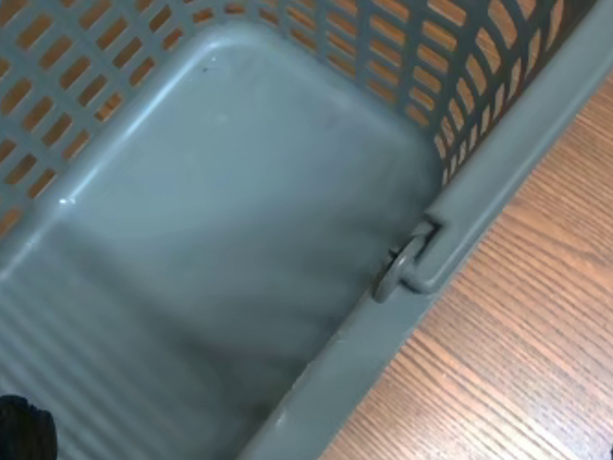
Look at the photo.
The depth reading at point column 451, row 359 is 42 cm.
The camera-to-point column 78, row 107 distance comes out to 41 cm.
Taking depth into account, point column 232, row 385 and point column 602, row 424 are 25 cm apart.
